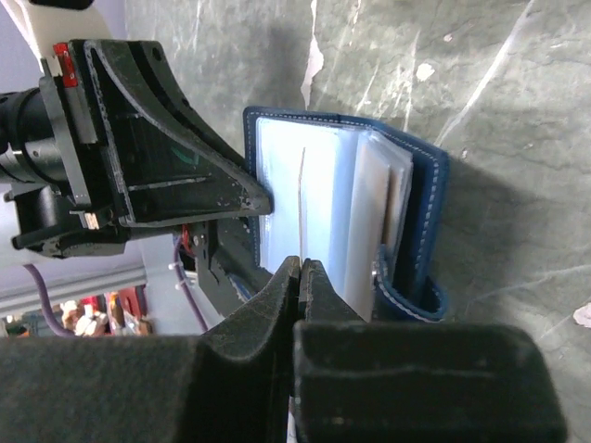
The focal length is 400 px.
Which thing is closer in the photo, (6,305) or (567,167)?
(567,167)

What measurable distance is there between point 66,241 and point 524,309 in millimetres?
372

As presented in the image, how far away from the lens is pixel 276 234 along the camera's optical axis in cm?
24.0

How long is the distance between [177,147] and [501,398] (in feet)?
0.73

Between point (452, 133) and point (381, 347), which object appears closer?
point (381, 347)

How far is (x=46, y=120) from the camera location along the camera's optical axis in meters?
0.23

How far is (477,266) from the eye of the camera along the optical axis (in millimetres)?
152

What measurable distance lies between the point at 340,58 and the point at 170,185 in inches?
4.66

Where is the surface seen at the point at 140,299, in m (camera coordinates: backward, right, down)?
(-0.834, -0.312, 0.159)

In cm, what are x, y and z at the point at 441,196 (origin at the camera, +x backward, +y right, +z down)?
(-14.8, 5.5, -0.9)

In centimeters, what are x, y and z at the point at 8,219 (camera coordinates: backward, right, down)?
(-36.9, -25.2, -0.2)

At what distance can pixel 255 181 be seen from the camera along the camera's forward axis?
0.765 ft

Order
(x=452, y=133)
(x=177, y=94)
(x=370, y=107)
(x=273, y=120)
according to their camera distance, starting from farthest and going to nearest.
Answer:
(x=177, y=94), (x=273, y=120), (x=370, y=107), (x=452, y=133)

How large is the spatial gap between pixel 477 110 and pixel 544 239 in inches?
2.01

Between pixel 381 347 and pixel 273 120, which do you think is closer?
pixel 381 347

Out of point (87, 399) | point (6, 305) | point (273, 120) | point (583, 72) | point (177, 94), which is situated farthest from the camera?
point (6, 305)

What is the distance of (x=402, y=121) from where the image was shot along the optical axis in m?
0.17

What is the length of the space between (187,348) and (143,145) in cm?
21.5

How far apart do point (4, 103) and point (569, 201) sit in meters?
0.29

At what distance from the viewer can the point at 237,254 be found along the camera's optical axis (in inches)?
14.33

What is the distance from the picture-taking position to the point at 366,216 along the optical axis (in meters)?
0.16

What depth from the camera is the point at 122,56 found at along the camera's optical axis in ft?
0.70

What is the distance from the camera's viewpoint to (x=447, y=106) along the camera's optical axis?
0.15 metres
